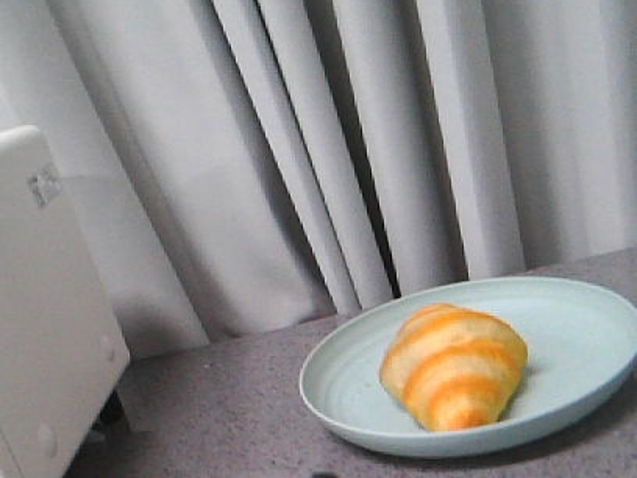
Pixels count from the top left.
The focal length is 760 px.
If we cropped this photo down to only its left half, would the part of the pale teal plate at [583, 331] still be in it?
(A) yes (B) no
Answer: (B) no
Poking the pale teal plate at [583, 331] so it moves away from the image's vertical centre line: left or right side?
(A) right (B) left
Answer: (B) left
